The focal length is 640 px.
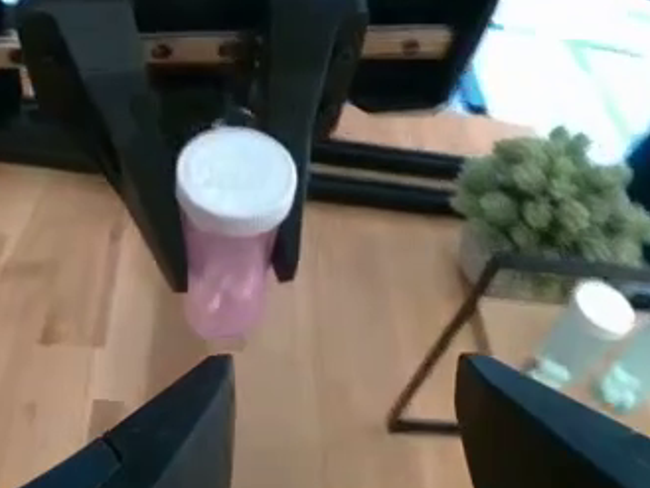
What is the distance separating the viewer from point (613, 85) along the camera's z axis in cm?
280.1

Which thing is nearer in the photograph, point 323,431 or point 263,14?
point 263,14

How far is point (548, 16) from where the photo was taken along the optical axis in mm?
3137

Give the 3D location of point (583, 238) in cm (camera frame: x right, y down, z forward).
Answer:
(18.5, -0.4, 46.8)

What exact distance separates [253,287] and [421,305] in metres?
0.390

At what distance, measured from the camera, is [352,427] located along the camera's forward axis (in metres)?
0.441

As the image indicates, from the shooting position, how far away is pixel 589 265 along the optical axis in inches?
13.24

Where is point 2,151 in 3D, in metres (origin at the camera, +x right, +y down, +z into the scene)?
(-0.272, -0.078, 0.528)

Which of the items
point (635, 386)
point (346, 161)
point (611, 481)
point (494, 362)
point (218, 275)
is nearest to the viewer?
point (611, 481)

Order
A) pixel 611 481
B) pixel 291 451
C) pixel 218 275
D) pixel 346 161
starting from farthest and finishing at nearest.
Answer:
1. pixel 346 161
2. pixel 291 451
3. pixel 218 275
4. pixel 611 481

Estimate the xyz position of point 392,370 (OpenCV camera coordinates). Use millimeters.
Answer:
(50, 95, 482)

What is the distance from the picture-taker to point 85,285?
46.8 centimetres

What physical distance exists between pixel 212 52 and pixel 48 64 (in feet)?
0.154

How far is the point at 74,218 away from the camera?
511mm

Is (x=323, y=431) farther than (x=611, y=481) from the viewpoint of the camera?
Yes

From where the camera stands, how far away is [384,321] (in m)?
0.515

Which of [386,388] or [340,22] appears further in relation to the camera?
[386,388]

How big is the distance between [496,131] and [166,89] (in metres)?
0.600

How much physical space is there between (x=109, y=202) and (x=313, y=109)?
0.400 metres

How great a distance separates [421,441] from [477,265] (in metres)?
0.158

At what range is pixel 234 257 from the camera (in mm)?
148

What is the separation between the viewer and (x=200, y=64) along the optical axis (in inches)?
7.69

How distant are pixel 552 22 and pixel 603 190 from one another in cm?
293.4
